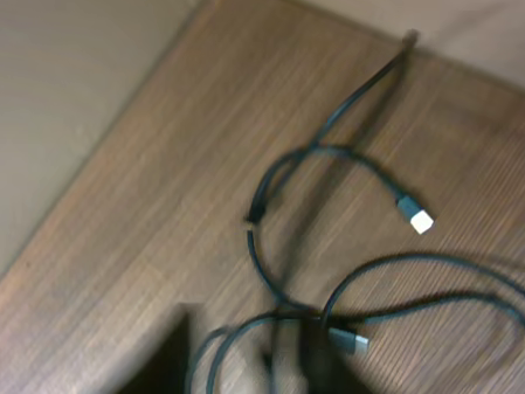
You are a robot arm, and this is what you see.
### From the camera, how far is the white plug at (420,220), in mm? Leave out the unit.
306

### can u tell if the white plug at (420,220) is left or right of gripper
right

